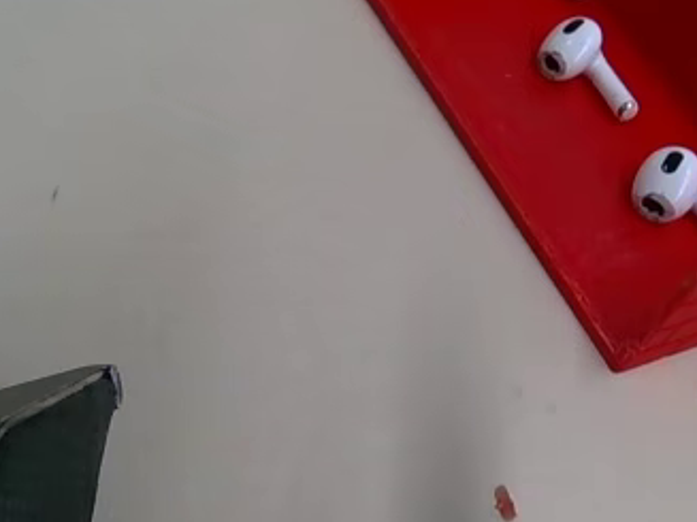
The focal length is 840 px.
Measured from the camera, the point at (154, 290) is 17.0 centimetres away.
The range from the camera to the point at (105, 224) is 17.8 centimetres.
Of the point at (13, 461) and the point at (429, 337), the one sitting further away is the point at (429, 337).
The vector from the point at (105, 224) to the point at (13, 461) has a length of 11.1 centimetres.
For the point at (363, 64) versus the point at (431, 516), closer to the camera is the point at (431, 516).
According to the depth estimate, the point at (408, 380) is 16.9 centimetres from the camera.
